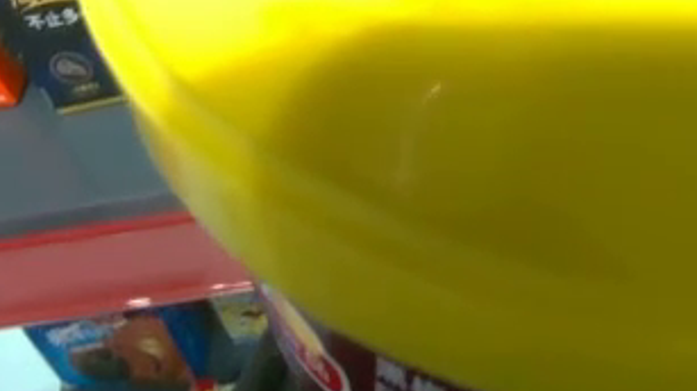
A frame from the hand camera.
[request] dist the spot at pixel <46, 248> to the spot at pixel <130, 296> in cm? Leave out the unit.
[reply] 3.9
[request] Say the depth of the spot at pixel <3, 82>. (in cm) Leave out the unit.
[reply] 37.1
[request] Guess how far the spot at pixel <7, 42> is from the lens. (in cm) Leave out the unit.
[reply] 34.3
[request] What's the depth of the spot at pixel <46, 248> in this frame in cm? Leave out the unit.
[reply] 33.3
